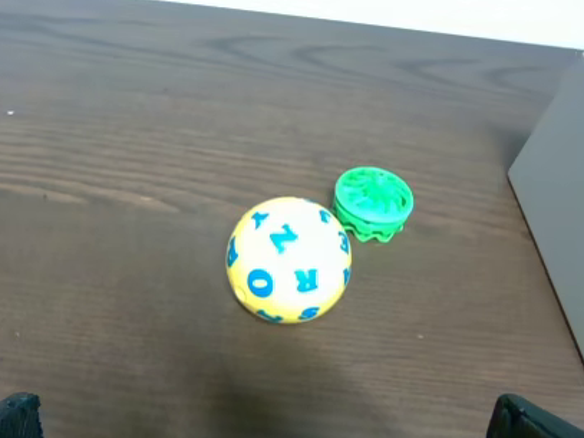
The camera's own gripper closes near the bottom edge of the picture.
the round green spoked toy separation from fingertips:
23.2 cm
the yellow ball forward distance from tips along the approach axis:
12.5 cm
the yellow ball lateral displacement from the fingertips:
1.5 cm right
